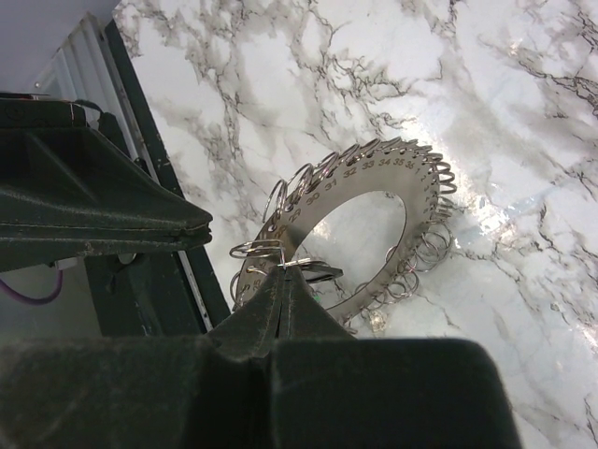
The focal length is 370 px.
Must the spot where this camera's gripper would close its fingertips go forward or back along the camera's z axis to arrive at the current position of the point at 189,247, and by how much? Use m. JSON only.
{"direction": "back", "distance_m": 0.025}

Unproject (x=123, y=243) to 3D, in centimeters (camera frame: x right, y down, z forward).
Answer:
(-5.8, 0.6, 11.8)

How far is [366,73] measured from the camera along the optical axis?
30.3 centimetres

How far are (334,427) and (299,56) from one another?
13.96 inches

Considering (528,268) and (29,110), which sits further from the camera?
(528,268)

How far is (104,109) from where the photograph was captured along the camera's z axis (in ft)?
1.549

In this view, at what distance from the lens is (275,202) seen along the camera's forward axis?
32.1 centimetres

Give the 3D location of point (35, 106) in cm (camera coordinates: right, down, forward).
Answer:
(-10.7, -4.8, 14.6)

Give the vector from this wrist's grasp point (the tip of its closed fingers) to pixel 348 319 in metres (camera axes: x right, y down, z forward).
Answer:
(0.041, 0.049, 0.123)

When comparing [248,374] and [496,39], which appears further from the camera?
[496,39]

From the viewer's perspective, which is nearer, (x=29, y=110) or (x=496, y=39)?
(x=29, y=110)

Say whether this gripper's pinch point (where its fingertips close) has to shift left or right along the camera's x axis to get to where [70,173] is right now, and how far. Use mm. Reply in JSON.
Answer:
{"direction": "left", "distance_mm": 80}

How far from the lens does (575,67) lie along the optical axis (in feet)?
0.765

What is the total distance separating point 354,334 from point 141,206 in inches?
7.65

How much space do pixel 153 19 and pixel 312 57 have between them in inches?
10.10

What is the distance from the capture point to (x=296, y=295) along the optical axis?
0.359 feet

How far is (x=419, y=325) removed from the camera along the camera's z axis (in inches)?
9.88

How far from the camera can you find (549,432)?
208 mm

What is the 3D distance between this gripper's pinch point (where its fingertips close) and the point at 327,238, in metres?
0.148

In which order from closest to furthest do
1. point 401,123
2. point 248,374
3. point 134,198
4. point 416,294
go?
point 248,374, point 134,198, point 416,294, point 401,123

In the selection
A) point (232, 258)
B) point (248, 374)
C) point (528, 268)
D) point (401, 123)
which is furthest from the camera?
point (232, 258)

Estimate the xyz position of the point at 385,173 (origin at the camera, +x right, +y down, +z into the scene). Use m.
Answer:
(0.042, -0.027, 0.184)

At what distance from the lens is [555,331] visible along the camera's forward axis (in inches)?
8.46

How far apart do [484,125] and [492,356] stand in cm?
15.4

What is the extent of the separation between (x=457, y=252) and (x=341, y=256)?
0.276ft

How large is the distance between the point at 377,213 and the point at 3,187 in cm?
22.3

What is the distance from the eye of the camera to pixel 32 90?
575 millimetres
